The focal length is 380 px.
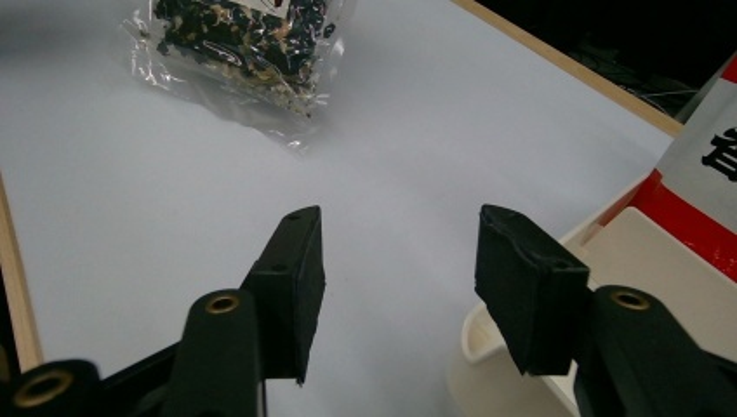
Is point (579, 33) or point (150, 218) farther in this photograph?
point (579, 33)

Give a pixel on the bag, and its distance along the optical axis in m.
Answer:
(252, 44), 0.339 m

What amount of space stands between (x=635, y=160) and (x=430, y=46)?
0.779 ft

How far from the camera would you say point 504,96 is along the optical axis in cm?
37.9

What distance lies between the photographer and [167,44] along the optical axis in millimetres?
337

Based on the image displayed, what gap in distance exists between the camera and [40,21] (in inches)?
14.56

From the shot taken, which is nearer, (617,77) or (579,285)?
(579,285)

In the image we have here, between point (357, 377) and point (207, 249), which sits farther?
point (207, 249)

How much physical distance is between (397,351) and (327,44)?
0.930 feet

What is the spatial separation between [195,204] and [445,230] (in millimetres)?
173

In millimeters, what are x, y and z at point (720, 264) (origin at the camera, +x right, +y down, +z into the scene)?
(194, 31, 207)

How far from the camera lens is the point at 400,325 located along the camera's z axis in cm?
21.9

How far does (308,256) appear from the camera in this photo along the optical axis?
0.268 ft

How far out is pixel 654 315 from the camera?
6.3cm

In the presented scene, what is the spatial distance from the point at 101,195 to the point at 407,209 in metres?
0.209

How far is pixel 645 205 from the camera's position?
9.23 inches

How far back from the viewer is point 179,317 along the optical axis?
0.683 ft

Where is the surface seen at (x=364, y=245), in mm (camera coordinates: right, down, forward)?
(-3, 25, 250)
